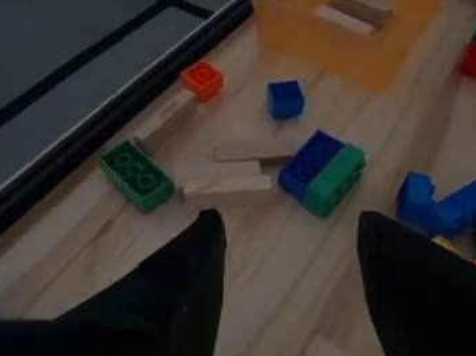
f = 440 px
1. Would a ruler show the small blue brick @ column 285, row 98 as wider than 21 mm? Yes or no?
Yes
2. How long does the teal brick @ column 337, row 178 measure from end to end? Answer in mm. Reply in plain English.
Maybe 69 mm.
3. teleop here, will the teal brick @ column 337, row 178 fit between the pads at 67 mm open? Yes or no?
Yes
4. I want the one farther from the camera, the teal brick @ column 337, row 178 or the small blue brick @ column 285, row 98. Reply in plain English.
The small blue brick is further.
